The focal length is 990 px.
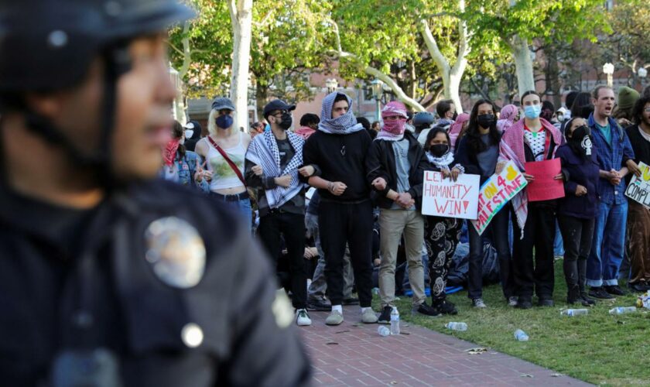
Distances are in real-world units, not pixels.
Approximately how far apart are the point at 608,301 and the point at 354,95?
56.9m

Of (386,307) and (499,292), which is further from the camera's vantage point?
(499,292)

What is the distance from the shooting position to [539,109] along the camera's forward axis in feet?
33.2

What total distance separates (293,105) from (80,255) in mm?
9287

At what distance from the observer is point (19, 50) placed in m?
1.48

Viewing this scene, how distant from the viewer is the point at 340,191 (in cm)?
938

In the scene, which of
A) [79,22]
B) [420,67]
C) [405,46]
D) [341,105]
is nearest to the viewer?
[79,22]

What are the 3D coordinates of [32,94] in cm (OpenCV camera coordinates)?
(-44, -15, 149)

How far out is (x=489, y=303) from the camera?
10.7m

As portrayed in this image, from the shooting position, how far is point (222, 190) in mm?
9453

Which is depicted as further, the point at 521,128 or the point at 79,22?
the point at 521,128

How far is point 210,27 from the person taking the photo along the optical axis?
38.8 meters

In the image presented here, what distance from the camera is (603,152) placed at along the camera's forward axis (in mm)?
10773

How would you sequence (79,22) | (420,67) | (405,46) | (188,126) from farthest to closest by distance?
(420,67) > (405,46) > (188,126) > (79,22)

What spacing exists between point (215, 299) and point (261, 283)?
10 centimetres

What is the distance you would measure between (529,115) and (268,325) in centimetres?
870

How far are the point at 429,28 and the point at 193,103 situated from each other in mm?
35400

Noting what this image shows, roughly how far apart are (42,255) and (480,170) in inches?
358

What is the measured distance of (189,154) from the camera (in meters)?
9.36

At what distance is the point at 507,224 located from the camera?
10.3 metres

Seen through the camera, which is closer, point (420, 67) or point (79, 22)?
point (79, 22)

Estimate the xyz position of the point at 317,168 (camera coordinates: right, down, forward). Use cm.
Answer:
(-7, -24, 954)

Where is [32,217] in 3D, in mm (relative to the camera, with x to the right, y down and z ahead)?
(-454, 37, 1535)
